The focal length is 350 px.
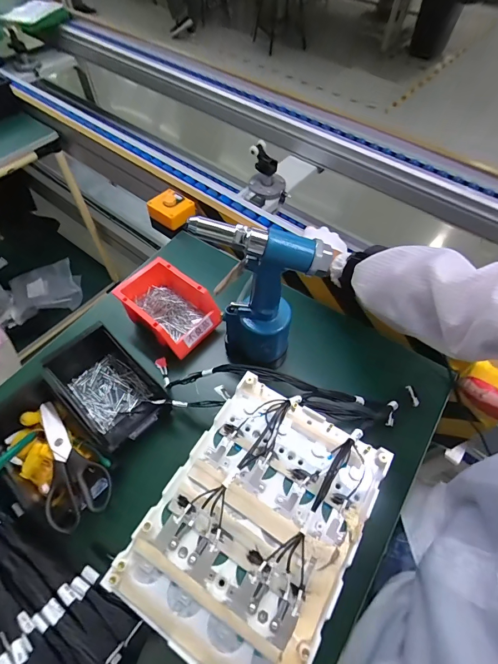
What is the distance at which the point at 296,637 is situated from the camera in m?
0.284

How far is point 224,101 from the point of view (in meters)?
1.273

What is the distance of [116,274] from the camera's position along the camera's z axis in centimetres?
162.4

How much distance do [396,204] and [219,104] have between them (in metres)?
0.764

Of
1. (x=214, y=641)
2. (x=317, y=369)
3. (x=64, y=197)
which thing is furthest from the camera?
(x=64, y=197)

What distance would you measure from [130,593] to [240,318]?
33.3 centimetres

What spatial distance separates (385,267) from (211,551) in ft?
1.338

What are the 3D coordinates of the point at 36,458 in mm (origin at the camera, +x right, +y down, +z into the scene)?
(-289, 172, 473)

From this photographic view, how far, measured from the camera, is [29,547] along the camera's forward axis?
42.9 centimetres

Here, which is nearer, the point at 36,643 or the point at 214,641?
the point at 214,641

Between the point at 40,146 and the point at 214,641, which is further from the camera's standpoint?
the point at 40,146

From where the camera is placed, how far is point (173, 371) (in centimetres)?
58.9

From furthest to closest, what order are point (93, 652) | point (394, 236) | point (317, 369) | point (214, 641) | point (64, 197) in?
1. point (64, 197)
2. point (394, 236)
3. point (317, 369)
4. point (93, 652)
5. point (214, 641)

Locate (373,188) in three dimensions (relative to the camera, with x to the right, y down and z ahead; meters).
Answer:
(0.376, -0.433, 1.046)

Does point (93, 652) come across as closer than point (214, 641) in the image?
No

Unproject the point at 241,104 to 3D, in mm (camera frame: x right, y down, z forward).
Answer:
(-27, -805, 1232)

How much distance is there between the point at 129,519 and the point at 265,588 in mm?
237

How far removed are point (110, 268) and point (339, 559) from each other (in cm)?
157.4

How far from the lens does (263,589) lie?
30.2cm

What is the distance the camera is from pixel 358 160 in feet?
3.402

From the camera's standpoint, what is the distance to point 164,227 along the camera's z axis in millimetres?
799

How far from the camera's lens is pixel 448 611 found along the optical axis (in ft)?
1.024

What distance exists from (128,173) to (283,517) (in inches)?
37.55
